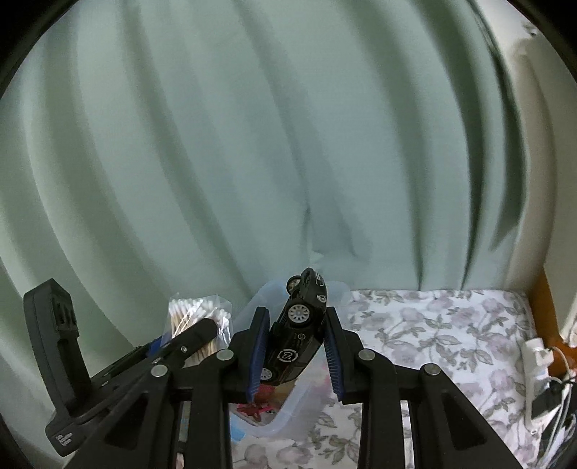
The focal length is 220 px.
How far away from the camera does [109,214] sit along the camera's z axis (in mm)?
302

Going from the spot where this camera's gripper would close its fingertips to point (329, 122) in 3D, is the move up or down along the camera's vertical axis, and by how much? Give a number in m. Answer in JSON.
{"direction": "up", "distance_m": 0.264}

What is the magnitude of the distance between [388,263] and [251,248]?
1.106 ft

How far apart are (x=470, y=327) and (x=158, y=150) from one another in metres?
0.742

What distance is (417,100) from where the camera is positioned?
23.2cm

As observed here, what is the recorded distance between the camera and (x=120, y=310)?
0.296m

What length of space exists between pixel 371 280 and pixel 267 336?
494mm

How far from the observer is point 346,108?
31.4cm

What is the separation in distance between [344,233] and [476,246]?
30.1 cm

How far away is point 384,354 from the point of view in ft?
1.329

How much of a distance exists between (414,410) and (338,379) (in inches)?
1.29

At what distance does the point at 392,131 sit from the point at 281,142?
0.229 m

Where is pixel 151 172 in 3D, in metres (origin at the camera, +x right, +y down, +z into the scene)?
(-0.264, -0.153, 0.334)

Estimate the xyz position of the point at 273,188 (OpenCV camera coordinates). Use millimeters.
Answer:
(-42, -146, 478)

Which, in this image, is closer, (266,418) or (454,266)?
(266,418)

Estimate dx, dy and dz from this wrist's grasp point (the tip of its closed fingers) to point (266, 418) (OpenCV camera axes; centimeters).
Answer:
(-4.9, 26.9, 19.8)

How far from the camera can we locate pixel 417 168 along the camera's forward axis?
329mm

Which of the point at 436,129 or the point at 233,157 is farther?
the point at 233,157

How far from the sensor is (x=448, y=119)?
0.737 ft

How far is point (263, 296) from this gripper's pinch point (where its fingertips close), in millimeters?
369

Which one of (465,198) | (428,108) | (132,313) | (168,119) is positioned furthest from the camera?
(168,119)

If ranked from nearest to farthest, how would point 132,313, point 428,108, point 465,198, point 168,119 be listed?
point 428,108, point 465,198, point 132,313, point 168,119

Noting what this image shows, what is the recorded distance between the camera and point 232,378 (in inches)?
2.72

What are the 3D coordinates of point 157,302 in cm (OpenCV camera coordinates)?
(-26.8, 9.6, 37.6)

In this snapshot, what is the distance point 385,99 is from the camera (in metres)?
0.289

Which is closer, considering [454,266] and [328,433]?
[328,433]

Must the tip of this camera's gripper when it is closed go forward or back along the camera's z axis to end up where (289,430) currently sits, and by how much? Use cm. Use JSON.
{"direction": "forward", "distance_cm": 13.0}
